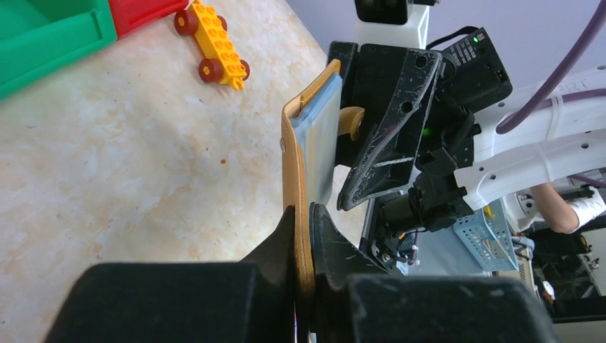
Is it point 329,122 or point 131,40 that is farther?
point 131,40

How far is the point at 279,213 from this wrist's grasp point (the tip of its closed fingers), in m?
0.228

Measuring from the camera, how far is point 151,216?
25.9 centimetres

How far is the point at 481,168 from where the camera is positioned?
0.437m

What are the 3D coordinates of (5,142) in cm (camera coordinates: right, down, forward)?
(-20.4, -1.9, 20.5)

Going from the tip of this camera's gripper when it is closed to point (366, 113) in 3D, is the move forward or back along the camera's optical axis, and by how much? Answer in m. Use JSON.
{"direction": "forward", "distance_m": 0.081}

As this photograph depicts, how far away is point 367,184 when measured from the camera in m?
0.208

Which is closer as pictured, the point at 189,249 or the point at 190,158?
the point at 189,249

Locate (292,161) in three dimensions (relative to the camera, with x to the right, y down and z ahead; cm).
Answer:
(-0.6, -0.4, 12.5)

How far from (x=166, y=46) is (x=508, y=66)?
64.2 centimetres

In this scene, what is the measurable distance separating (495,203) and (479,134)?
0.850 metres

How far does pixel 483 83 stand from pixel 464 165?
0.370ft

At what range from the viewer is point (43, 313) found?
30mm

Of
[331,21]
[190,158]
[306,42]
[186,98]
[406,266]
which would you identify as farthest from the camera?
[331,21]

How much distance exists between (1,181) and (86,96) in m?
0.092

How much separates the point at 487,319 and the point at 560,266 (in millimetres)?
6144

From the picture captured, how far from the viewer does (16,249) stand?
0.622 ft

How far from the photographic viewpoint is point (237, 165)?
353mm

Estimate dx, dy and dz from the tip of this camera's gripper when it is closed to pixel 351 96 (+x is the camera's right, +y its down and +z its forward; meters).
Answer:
(0.033, -0.077, 0.087)

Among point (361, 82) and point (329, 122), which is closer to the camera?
point (329, 122)

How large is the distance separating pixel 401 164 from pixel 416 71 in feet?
0.221

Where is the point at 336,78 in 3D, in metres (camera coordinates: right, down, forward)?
(0.016, -0.053, 0.176)

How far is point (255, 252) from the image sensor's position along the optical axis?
9.0 centimetres

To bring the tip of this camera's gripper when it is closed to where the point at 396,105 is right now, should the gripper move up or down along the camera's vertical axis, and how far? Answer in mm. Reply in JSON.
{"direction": "up", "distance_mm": 64}

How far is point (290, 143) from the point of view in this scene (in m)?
0.127

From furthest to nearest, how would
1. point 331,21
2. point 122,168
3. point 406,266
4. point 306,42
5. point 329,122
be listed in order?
point 331,21 > point 306,42 > point 406,266 > point 122,168 > point 329,122

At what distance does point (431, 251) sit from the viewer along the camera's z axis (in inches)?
26.25
